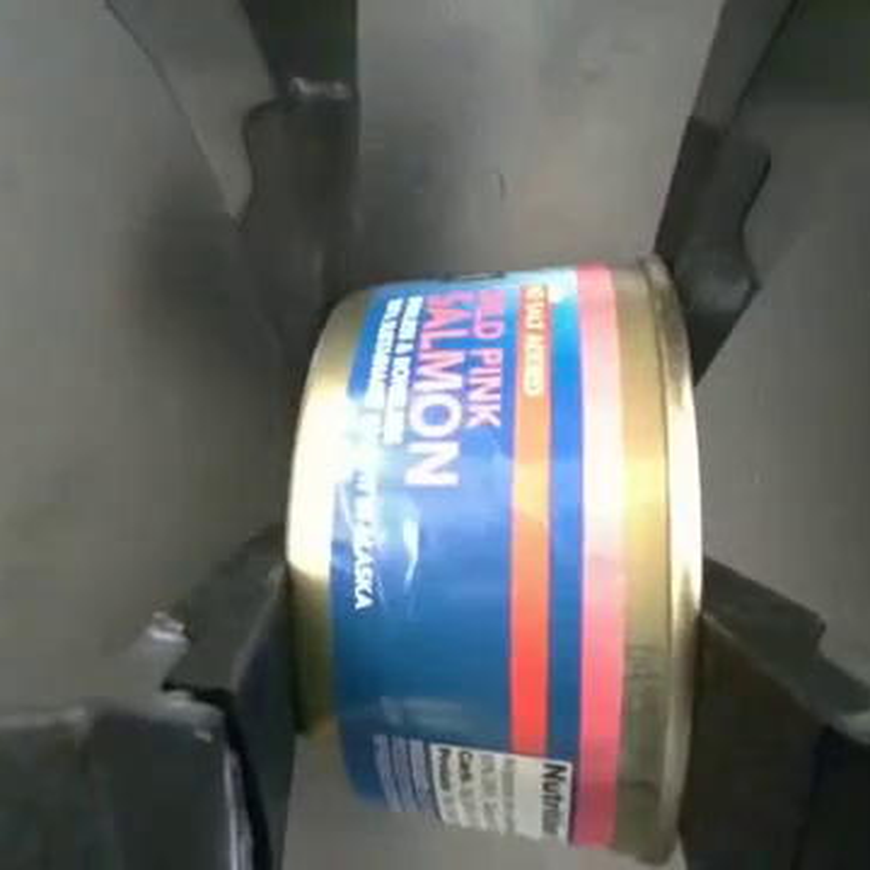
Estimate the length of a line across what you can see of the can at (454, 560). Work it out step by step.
Physical size ≈ 4.5 cm
Opposite edges: (288, 560), (699, 560)
Apparent size = 699 − 288 = 411 px
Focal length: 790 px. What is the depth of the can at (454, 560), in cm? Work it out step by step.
Depth = focal length × physical size ÷ apparent size = 790 × 4.5 ÷ 411 = 8.6 cm
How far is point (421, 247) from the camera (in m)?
0.20
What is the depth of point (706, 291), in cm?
10.3
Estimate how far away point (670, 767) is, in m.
0.08
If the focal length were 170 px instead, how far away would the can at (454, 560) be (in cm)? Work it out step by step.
Depth = focal length × physical size ÷ apparent size = 170 × 4.5 ÷ 411 = 1.9 cm
